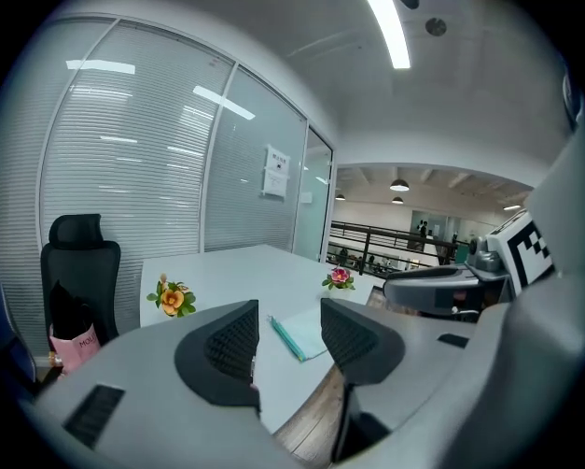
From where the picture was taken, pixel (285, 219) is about 1.594 m away.
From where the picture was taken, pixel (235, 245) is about 1.129 m away.
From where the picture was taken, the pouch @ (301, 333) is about 0.358 m away.
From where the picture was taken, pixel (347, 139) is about 2.333 m away.
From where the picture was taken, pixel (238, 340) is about 0.068 m away.
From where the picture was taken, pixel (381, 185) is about 3.966 m away.
